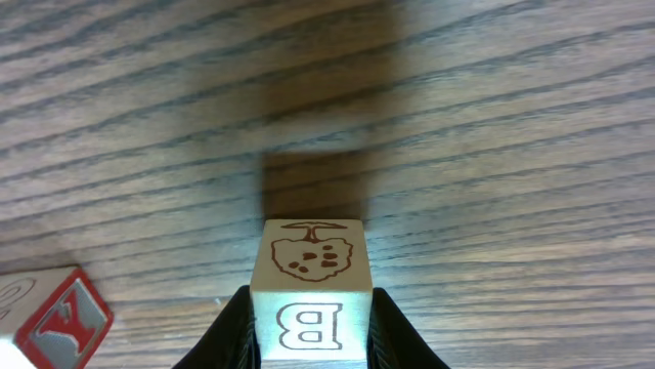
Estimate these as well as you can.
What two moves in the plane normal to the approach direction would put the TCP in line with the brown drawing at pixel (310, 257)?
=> Left: 0.4 centimetres, up: 1.6 centimetres.
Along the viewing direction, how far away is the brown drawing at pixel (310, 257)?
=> 8.9 centimetres.
